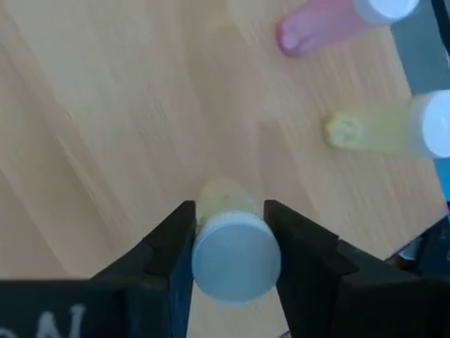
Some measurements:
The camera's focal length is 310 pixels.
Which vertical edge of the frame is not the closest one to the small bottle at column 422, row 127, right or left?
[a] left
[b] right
a
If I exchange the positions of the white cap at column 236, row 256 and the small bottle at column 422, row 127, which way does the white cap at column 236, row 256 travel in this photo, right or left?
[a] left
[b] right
b
